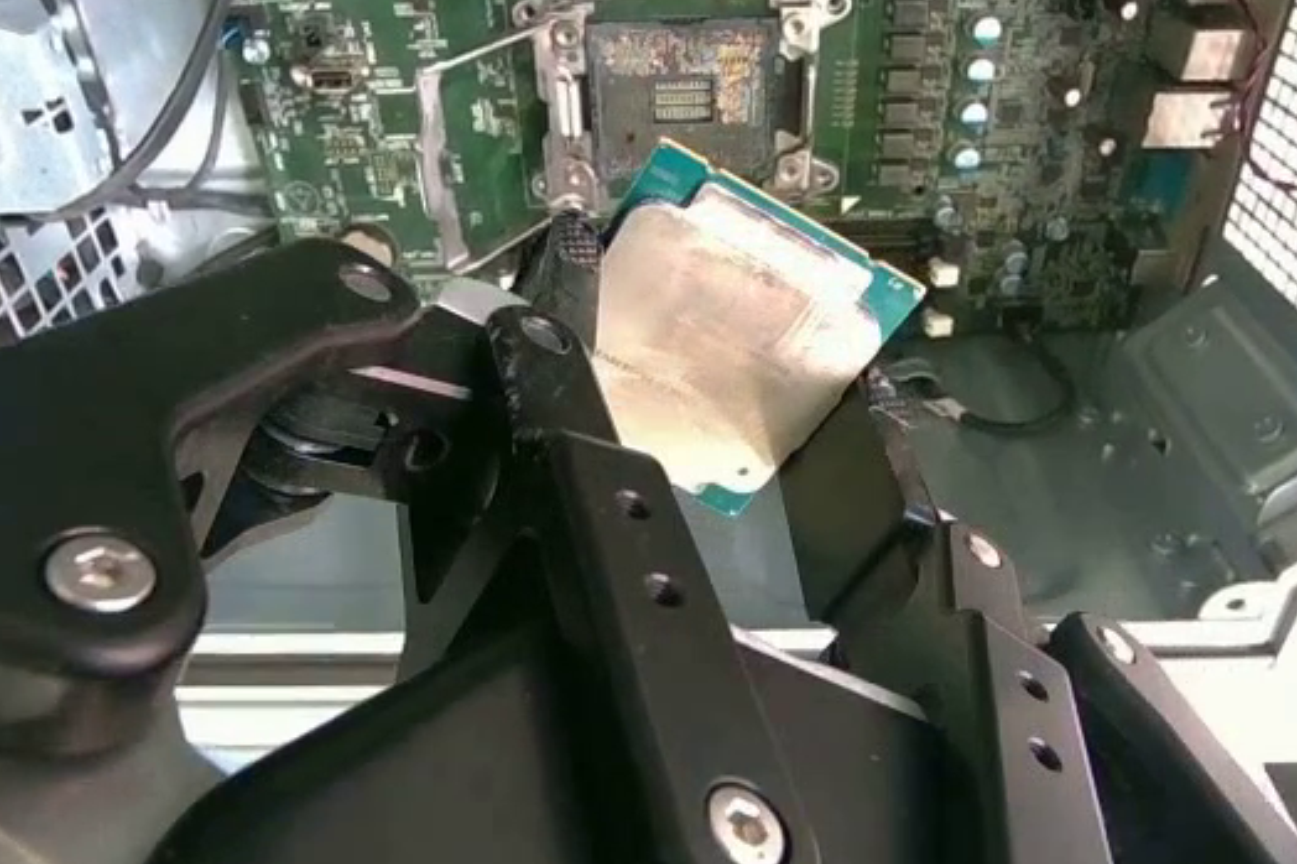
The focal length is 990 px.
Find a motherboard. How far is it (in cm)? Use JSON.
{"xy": [956, 33], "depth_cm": 30.0}
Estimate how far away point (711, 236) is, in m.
0.133
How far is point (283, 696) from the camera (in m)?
0.257
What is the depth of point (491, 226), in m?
0.342
